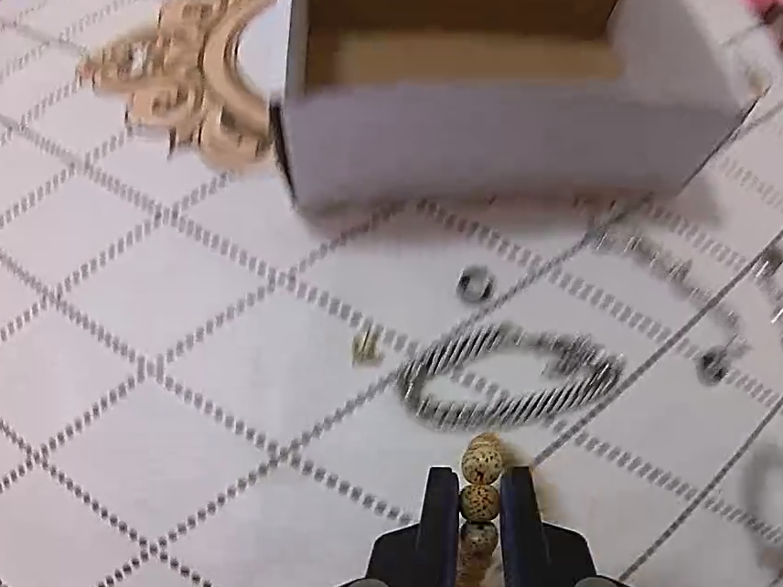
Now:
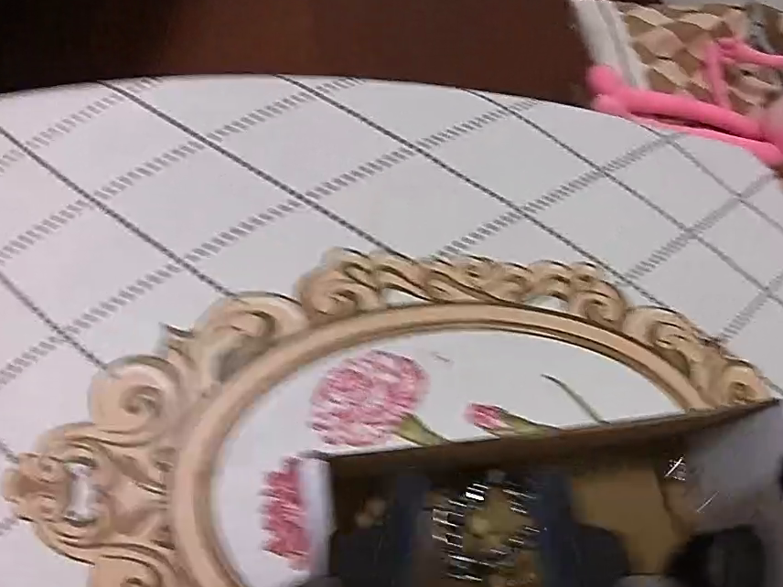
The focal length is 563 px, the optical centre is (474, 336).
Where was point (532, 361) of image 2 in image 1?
out of view
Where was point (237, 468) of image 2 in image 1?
[258, 30]
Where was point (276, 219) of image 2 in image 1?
out of view
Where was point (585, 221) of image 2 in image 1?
out of view
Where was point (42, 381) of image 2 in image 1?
[120, 14]
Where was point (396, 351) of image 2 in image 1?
out of view
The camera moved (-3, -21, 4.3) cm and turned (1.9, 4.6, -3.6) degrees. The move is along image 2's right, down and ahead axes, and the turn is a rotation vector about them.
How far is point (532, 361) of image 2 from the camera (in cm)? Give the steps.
Same point in image 1: out of view, so can't triangulate
Estimated depth: about 24.8 cm
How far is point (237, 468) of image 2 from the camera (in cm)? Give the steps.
Same point in image 1: (258, 30)
Lens distortion: too large to triangulate
Estimated depth: about 19.9 cm
